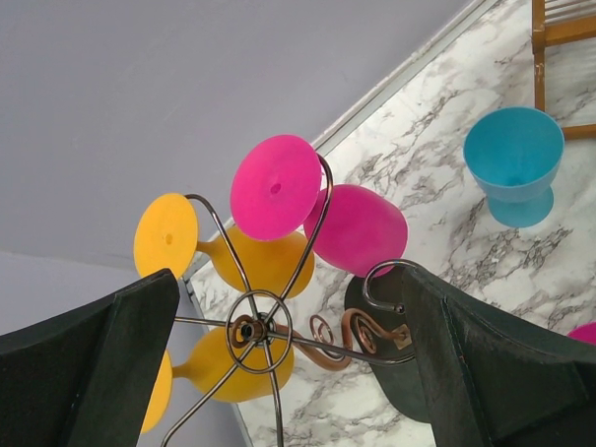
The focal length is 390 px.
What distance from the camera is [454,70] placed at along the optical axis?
580 millimetres

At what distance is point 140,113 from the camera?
509 millimetres

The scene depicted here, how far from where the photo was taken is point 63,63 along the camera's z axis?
42.2cm

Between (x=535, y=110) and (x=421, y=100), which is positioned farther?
(x=421, y=100)

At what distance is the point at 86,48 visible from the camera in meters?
0.421

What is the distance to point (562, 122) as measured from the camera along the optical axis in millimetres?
482

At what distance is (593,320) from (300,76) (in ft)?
1.605

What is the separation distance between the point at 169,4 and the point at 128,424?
0.443 metres

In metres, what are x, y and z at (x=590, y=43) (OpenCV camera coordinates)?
(0.378, -0.232, 0.487)

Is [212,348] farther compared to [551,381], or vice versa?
[212,348]

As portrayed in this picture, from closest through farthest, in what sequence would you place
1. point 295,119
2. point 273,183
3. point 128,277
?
point 273,183 → point 295,119 → point 128,277

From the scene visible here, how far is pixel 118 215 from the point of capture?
2.048ft

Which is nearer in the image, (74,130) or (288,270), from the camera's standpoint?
(288,270)

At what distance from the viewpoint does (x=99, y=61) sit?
0.438 meters

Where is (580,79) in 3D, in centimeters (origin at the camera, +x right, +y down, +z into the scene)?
(36.3, -18.5, 48.3)

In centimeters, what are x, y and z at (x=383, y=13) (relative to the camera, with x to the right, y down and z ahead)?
(12.5, -30.5, 55.7)

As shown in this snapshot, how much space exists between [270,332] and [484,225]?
36.4 centimetres

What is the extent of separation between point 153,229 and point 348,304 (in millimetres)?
326

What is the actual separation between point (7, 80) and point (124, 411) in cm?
44.5

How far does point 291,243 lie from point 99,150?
310mm

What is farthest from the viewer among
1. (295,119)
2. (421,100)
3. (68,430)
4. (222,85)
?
(295,119)

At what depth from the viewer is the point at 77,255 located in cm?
64.4

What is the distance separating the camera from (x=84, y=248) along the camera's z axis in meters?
0.644
